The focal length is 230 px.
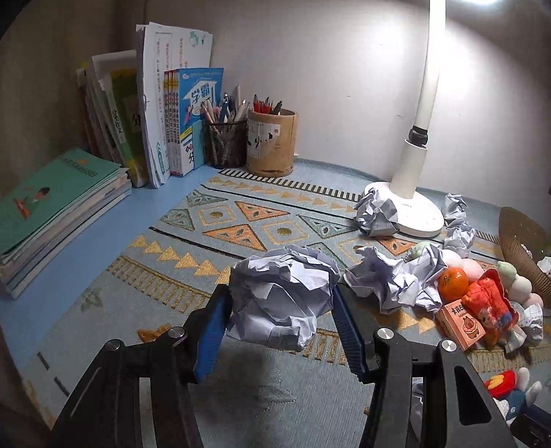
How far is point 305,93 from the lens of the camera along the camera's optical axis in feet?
1.300

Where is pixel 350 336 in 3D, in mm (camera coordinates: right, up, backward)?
(31, -45, -80)

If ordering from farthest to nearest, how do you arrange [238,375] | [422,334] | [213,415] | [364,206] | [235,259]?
[364,206]
[235,259]
[422,334]
[238,375]
[213,415]

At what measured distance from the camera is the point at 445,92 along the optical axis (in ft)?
0.947

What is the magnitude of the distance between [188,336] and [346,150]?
1.461 feet

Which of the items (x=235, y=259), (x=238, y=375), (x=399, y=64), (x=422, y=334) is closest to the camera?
(x=238, y=375)

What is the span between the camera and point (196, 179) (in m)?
0.404

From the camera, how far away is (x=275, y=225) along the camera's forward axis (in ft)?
0.991

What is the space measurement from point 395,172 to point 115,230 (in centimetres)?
46.9

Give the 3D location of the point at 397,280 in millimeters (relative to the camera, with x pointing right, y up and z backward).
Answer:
(107, -49, -175)

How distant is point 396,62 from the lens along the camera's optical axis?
0.979ft

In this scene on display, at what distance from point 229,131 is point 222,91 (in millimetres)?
121

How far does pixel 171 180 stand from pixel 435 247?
0.438 meters

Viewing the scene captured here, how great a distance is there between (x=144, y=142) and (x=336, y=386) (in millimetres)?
417

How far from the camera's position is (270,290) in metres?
0.095

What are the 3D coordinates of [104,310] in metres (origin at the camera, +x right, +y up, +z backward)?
(-0.174, -0.086, -0.168)

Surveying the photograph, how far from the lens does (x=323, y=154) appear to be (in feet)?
1.493

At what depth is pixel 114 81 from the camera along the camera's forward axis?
0.840 feet

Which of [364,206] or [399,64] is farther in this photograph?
[399,64]

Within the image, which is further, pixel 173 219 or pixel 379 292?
pixel 173 219

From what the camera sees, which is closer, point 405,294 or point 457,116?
point 405,294

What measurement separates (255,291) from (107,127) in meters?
0.437

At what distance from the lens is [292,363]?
155 millimetres
